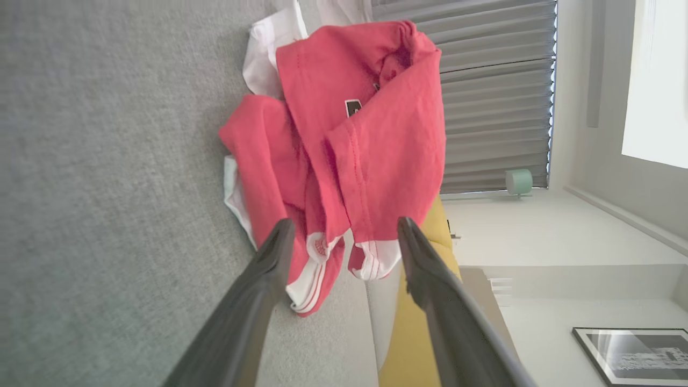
Tell me the distance from the viewpoint to point (367, 14). Roughly is fine.
Around 9 ft.
Tell me the distance from the viewpoint to point (588, 117). Roughly is fine.
Around 9 ft.
Tell me the distance from the viewpoint to point (554, 29). Roughly is fine.
Around 9 ft.
Along the viewing direction, how far away is point (436, 33)? Roughly is fine.
Around 10 ft.
Is point (207, 371) located more distant from the camera compared to the bunched garment at (350, 134)? (yes/no)
No.
what's the real distance point (588, 117) to point (242, 256)
Roughly is fine.
Around 13 ft.
